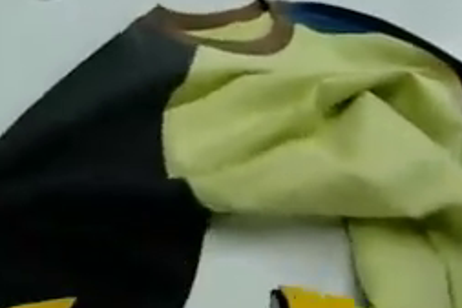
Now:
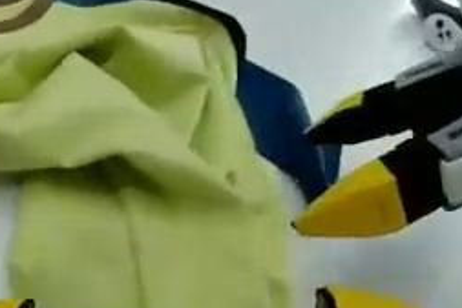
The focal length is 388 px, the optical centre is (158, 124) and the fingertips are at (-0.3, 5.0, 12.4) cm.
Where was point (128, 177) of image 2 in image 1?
[439, 224]
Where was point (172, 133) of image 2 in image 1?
out of view
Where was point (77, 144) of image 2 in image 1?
[419, 194]
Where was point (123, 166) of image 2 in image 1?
[434, 214]
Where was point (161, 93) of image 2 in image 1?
[442, 140]
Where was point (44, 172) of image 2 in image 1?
[387, 220]
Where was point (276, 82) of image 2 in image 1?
out of view
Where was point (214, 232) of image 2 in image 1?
out of view
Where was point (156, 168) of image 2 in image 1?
out of view
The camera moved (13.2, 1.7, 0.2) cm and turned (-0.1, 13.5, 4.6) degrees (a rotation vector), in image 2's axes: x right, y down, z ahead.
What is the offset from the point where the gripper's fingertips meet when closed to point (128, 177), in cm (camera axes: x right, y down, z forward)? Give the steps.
Same point in image 1: (439, 224)
Lens distortion: too large to triangulate
Estimated depth ≈ 19.8 cm
Right of the camera = (x - centre x) × depth / focal length = (128 - 158) × 19.8 / 388 = -1.5 cm
Down from the camera = (y - centre y) × depth / focal length = (177 - 124) × 19.8 / 388 = 2.7 cm
From the fingertips = (right, down, depth) - fingertips = (-1.5, 2.7, 19.8) - (-0.3, 5.0, 12.4) = (-1.2, -2.3, 7.4) cm
Between the fingers? no
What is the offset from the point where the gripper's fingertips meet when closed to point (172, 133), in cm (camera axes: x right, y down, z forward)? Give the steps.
Same point in image 1: out of view, so can't triangulate
Estimated depth ≈ 19.1 cm
Right of the camera = (x - centre x) × depth / focal length = (172 - 158) × 19.1 / 388 = 0.7 cm
Down from the camera = (y - centre y) × depth / focal length = (133 - 124) × 19.1 / 388 = 0.4 cm
From the fingertips = (right, down, depth) - fingertips = (0.7, 0.4, 19.1) - (-0.3, 5.0, 12.4) = (1.0, -4.6, 6.7) cm
Between the fingers? no
